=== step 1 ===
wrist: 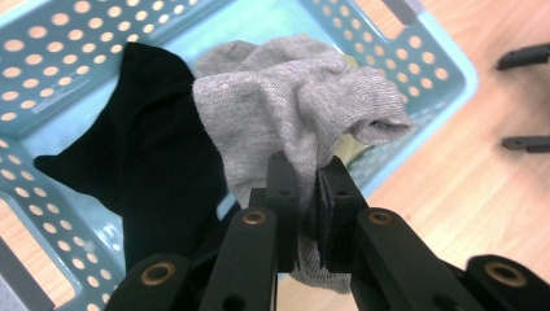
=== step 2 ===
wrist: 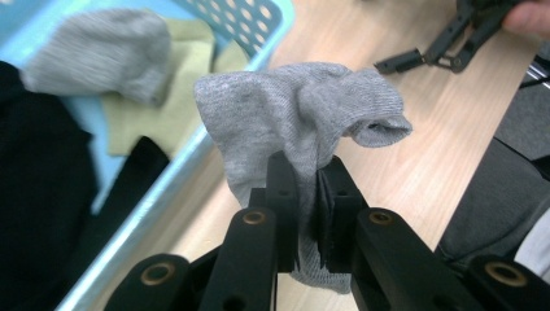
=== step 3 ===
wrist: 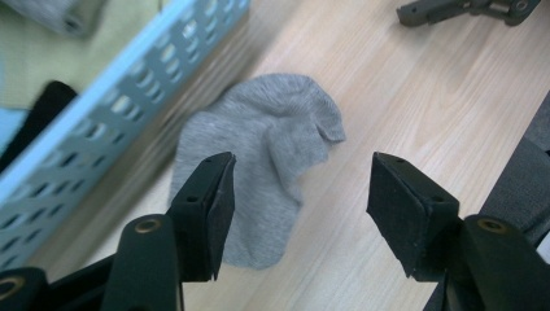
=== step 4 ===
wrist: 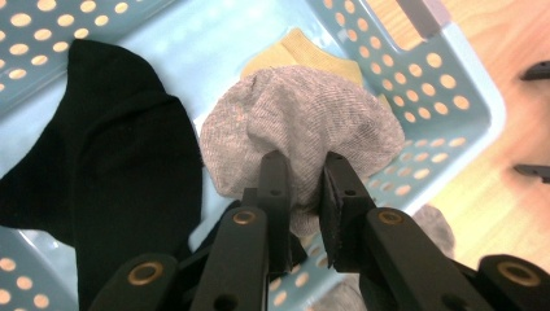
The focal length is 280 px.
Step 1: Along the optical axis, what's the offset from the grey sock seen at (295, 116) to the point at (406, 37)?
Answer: Around 109 mm
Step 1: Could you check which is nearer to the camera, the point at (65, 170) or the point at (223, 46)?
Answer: The point at (65, 170)
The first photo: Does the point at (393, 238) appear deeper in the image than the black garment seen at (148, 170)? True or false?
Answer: False
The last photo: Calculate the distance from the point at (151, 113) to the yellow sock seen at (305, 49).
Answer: Around 121 mm
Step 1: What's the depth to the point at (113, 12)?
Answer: Around 196 mm
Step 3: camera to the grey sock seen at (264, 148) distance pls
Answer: Around 164 mm
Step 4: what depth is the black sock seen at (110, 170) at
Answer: Around 182 mm
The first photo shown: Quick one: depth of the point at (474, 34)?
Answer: Around 296 mm
